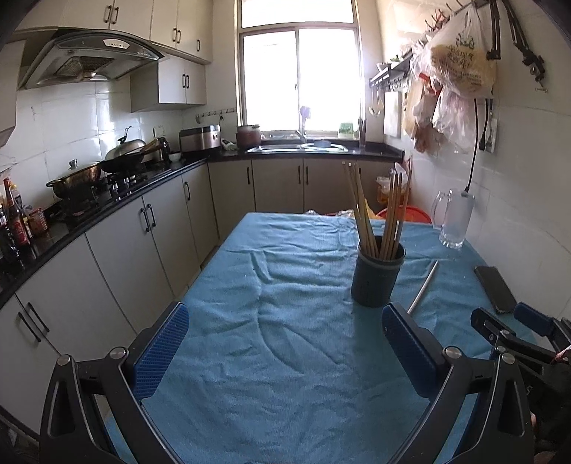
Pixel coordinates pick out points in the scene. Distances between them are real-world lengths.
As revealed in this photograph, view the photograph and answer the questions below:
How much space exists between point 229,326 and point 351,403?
216mm

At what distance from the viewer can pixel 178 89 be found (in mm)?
1421

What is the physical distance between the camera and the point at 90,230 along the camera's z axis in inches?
25.58

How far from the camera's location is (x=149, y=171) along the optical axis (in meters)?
1.326

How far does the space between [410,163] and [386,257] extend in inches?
46.33

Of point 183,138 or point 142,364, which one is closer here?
point 142,364

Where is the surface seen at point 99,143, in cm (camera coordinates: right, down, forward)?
(-123.6, -59.6, 105.7)

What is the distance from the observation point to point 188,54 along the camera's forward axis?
130.0cm

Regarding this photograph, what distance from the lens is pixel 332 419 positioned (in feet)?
0.635

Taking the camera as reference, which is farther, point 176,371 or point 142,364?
point 176,371

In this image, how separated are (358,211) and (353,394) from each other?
0.278 metres

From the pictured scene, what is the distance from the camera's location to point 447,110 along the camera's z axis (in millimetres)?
583

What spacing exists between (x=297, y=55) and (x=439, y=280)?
7.109 feet

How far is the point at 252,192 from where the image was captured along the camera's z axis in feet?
5.535

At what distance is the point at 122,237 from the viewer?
842 mm

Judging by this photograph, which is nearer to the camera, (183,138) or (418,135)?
(418,135)

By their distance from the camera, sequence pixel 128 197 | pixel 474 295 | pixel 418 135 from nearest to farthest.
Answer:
pixel 474 295
pixel 128 197
pixel 418 135

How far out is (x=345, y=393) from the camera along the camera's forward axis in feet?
0.742

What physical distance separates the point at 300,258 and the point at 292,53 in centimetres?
211.2

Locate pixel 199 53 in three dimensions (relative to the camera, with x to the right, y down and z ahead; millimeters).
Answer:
(-746, -1566, 1434)

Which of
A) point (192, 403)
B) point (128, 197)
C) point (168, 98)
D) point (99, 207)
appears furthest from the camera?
point (168, 98)

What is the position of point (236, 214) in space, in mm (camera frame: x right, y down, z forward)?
(-392, -145, 1798)

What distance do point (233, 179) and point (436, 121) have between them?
139.5 cm
